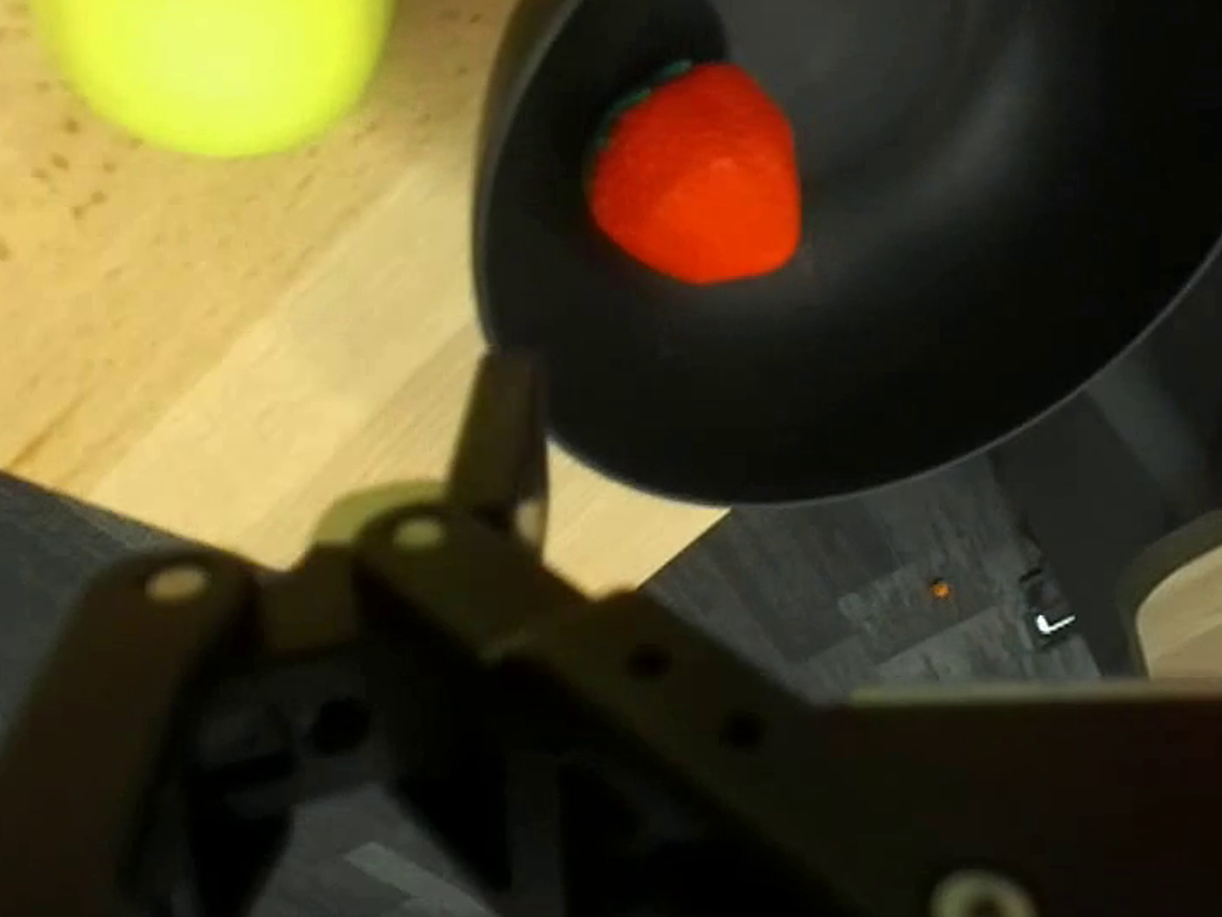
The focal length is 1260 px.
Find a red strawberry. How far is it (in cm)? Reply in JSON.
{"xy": [707, 176], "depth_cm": 25.4}
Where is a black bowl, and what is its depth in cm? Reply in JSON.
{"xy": [969, 218], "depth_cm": 32.2}
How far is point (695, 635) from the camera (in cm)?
9.1
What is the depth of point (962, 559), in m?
2.172
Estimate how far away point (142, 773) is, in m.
0.083
